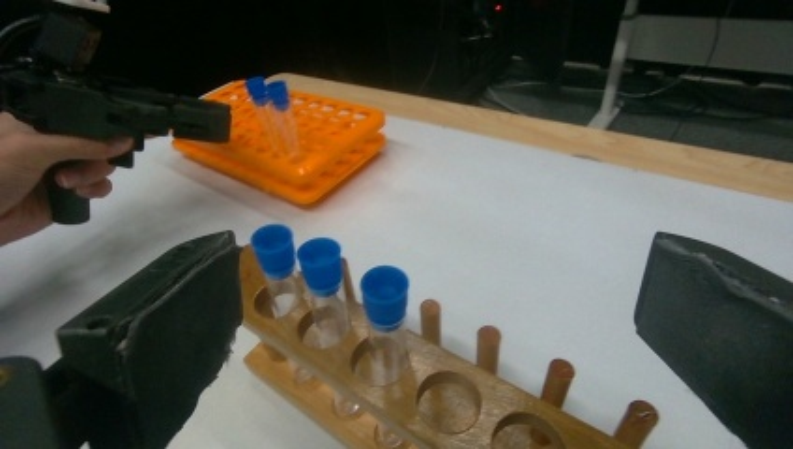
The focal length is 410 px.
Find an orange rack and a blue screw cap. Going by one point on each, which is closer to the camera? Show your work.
Orange rack: pixel (343, 139), depth ≈ 37.6 cm
Blue screw cap: pixel (272, 238), depth ≈ 16.2 cm
Compare the depths: 16.2 < 37.6
Closer: blue screw cap
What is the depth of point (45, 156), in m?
0.270
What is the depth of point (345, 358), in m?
0.160
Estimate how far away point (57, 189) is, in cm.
30.1
